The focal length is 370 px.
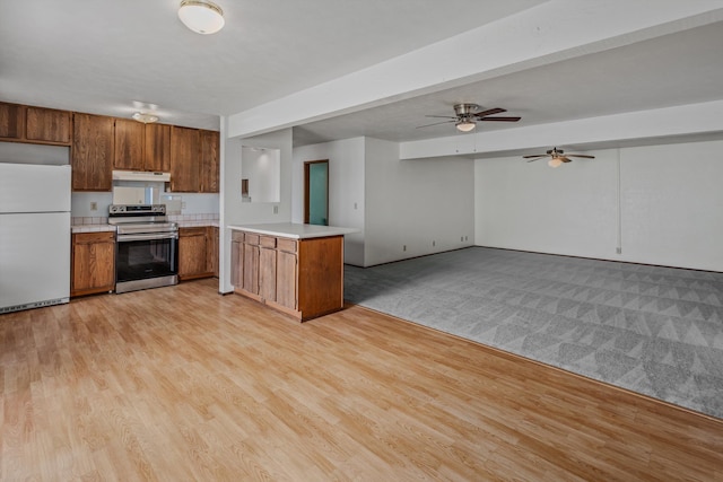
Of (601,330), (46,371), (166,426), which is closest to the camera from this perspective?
(166,426)

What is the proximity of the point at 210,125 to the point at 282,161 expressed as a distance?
1325mm

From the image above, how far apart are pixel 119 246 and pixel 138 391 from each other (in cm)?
304

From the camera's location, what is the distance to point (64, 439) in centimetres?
198

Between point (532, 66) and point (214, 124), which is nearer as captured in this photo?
point (532, 66)

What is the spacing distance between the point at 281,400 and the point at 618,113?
5.51 meters

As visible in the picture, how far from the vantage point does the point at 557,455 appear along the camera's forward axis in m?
1.90

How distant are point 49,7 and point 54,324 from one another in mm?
3025

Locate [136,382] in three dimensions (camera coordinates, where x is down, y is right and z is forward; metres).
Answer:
(0.99, -1.59, 2.61)

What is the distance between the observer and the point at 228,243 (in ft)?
16.4

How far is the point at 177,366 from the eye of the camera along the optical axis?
2.87 m

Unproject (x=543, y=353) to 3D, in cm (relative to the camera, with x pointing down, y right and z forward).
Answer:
(95, 154, 312)

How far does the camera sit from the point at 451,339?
136 inches

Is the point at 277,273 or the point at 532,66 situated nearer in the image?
the point at 532,66

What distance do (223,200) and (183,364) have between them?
253cm

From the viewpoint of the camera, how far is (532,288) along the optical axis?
17.4 ft

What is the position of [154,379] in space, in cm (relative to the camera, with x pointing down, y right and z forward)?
(99, -148, 265)

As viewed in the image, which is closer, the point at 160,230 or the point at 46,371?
the point at 46,371

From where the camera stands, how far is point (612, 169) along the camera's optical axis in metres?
7.45

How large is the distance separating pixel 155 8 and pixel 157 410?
2.39 meters

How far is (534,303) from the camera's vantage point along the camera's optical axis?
15.0 feet

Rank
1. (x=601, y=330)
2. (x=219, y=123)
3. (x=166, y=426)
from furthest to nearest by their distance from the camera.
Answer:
(x=219, y=123)
(x=601, y=330)
(x=166, y=426)

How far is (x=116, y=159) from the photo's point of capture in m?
5.02
